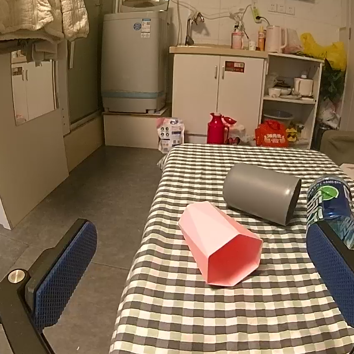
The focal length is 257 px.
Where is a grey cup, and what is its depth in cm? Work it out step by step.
Location: (261, 193)
Edges: (253, 216), (267, 168)
Size in pixels = sqrt((267 - 253)^2 + (216 - 168)^2) = 50 px
Real size ≈ 7.1 cm
Distance = focal length * real size / size in pixels = 257 * 7.1 / 50 = 36.5 cm
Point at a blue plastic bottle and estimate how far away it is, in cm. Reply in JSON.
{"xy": [333, 208], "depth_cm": 27.7}
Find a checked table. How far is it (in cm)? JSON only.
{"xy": [231, 323], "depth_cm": 19.8}
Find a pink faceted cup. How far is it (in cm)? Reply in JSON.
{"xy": [221, 241], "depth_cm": 22.9}
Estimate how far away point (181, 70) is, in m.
1.934
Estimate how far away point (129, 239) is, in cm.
102.0
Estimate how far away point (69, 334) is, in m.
0.543
